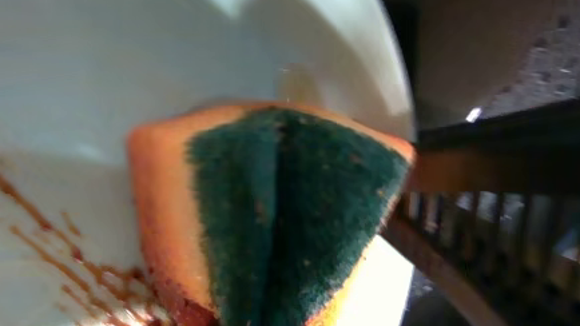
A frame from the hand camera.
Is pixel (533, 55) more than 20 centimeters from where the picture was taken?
no

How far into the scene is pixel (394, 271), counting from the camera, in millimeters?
120

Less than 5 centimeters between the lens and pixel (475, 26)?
no

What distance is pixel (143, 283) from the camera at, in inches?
4.2

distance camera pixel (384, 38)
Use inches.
4.2

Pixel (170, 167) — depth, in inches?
3.6

